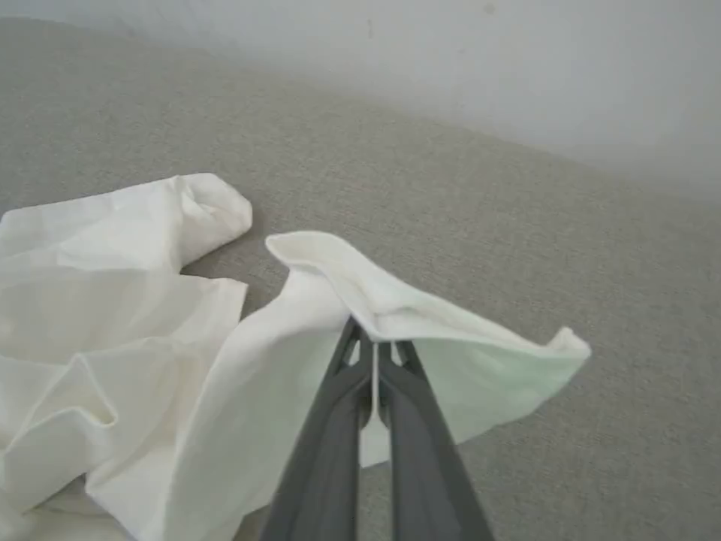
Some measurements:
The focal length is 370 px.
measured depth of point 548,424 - 19.8 cm
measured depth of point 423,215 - 27.2 cm
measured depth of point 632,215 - 28.0 cm
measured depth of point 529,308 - 23.3 cm
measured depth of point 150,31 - 52.5 cm
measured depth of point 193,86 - 35.9 cm
